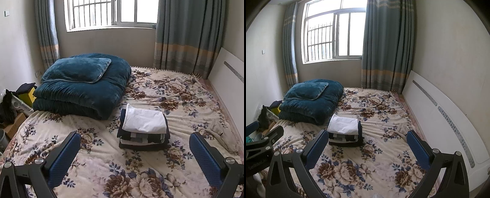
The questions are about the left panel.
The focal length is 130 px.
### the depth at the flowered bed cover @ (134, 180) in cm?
59.9

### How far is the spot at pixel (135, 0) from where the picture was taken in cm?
136.5

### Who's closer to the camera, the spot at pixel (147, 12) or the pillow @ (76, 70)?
pillow @ (76, 70)

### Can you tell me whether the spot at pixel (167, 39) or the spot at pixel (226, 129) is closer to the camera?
spot at pixel (226, 129)

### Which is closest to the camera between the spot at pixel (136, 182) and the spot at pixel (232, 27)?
spot at pixel (136, 182)

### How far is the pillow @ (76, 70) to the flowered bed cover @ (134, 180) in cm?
93.0

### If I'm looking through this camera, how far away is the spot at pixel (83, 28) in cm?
179.1

